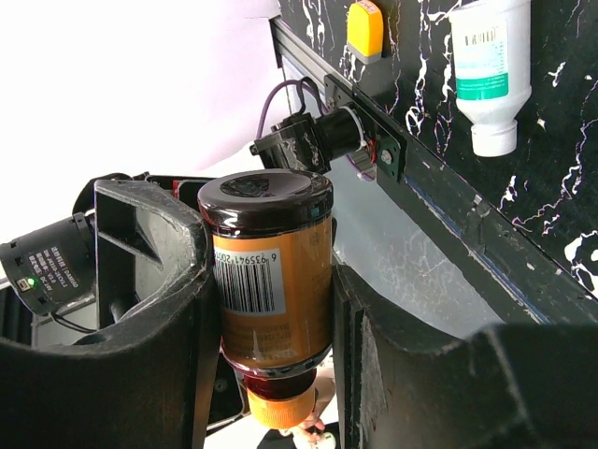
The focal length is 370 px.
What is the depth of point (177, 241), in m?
0.14
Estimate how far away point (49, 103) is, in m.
0.60
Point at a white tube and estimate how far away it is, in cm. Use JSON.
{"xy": [491, 28], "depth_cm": 21.4}
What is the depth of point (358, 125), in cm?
48.4
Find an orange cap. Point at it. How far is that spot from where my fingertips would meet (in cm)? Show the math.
Where the fingertips would meet: pixel (279, 269), depth ~ 14.9 cm
Orange cap: pixel (285, 413), depth ~ 13.4 cm
Forward = object depth - fingertip depth = 13.4 - 14.9 = -1.5 cm
Right of the fingertips ~ 0.3 cm
Down from the fingertips ~ 5.1 cm
Distance = sqrt(forward**2 + right**2 + down**2) = sqrt((-1.5)**2 + 0.3**2 + 5.1**2) = 5.3 cm
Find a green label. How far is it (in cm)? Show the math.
Position in the image: (489, 88)
Edges: (457, 91), (507, 85)
Size in pixels = sqrt((507 - 457)**2 + (91 - 85)**2) = 50 px
Actual size ~ 3.1 cm
Distance from the camera = focal length * actual size / size in pixels = 370 * 3.1 / 50 = 22.9 cm
